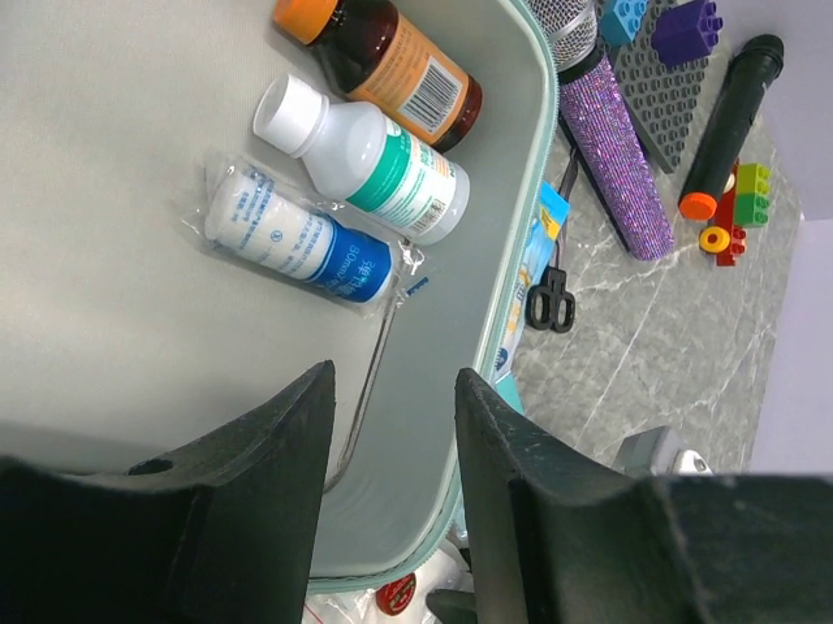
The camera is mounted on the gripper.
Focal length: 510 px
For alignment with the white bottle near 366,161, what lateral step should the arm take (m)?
Approximately 0.016 m left.
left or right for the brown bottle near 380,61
Pretty sure it's left.
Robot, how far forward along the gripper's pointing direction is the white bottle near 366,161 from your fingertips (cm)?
About 10.6 cm.
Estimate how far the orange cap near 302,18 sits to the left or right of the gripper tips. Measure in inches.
About 1.7 in left, I think.
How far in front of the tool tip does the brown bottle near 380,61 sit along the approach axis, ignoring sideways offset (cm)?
The brown bottle near 380,61: 14.3 cm.
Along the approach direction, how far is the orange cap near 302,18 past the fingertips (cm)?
14.5 cm or so.
